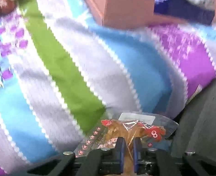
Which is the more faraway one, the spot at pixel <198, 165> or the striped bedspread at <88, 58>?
The striped bedspread at <88, 58>.
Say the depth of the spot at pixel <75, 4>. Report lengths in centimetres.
About 32.1cm.
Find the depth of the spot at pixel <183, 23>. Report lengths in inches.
About 12.5in.
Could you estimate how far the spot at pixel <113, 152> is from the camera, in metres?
About 0.103m.
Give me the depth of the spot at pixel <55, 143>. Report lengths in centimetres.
About 19.8cm.
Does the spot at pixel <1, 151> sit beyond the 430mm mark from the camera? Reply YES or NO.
NO.
